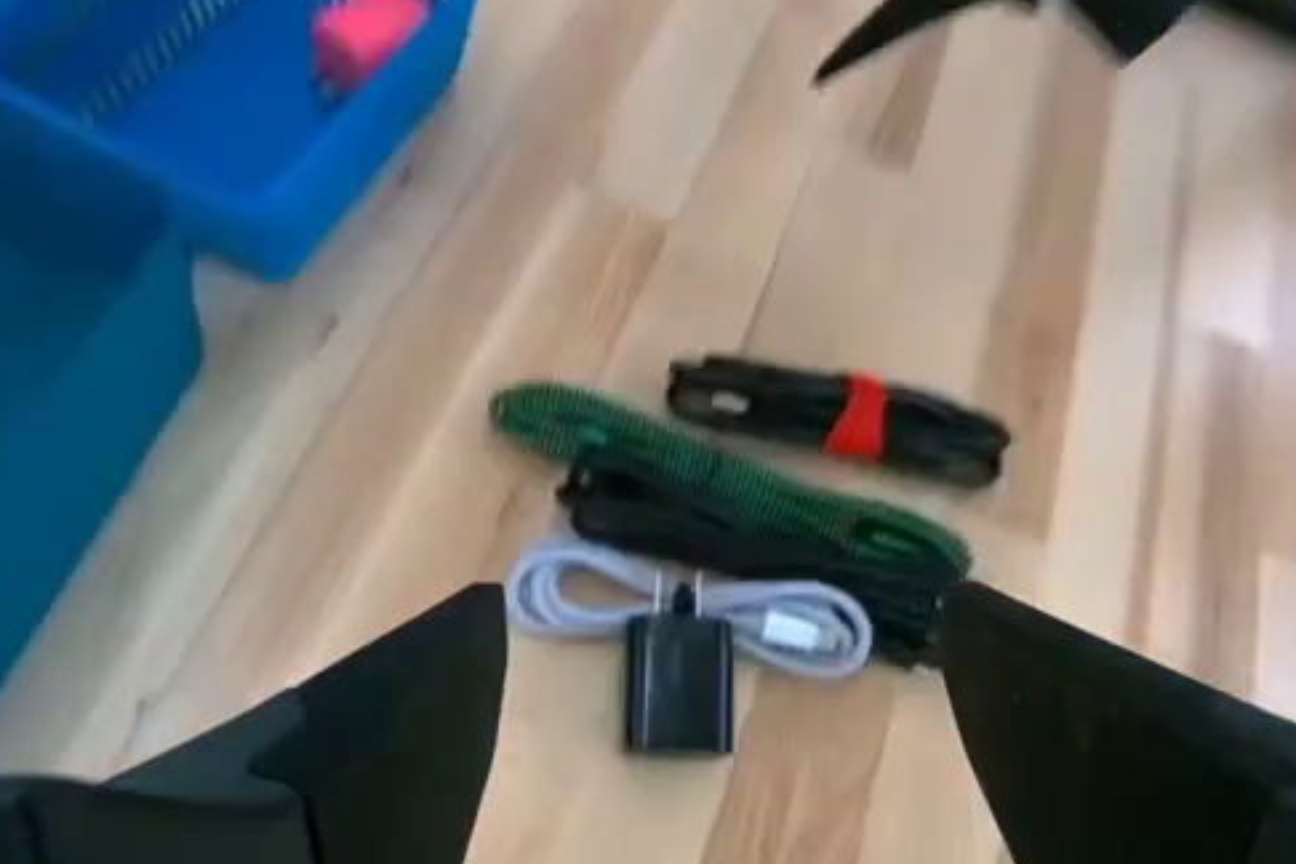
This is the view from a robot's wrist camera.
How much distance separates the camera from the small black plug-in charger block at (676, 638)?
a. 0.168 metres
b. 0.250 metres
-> b. 0.250 metres
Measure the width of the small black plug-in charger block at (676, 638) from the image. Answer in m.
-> 0.030 metres
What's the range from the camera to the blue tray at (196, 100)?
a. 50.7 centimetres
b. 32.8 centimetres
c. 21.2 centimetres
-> b. 32.8 centimetres
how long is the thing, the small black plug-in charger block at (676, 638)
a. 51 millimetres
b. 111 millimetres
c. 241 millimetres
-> a. 51 millimetres
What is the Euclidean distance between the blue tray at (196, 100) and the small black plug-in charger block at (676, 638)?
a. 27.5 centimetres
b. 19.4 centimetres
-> a. 27.5 centimetres
